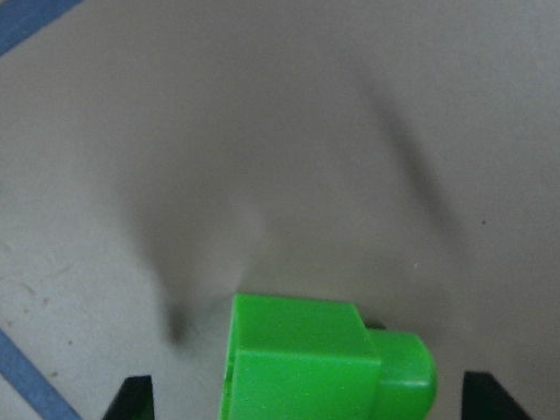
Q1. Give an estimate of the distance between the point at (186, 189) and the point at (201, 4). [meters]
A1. 0.049 m

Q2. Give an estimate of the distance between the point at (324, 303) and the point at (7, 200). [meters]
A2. 0.095 m

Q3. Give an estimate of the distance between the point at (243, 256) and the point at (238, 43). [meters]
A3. 0.060 m

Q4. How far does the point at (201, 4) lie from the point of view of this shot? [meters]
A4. 0.127 m

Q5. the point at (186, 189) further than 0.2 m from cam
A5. nope

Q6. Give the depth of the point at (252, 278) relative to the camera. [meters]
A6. 0.152 m

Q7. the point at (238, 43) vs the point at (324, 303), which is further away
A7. the point at (324, 303)

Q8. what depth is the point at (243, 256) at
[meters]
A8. 0.150 m

